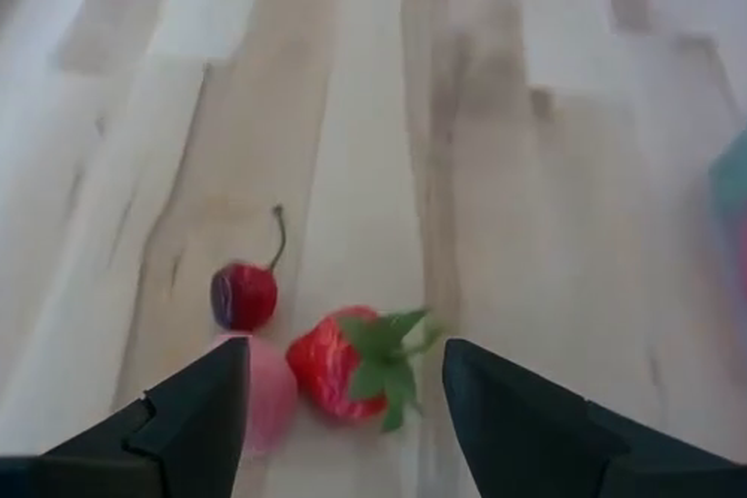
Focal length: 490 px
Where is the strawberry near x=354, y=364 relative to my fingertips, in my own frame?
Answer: 0.3 cm to the right / 1.2 cm down / 1.8 cm forward
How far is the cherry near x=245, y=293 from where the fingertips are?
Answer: About 5.1 cm
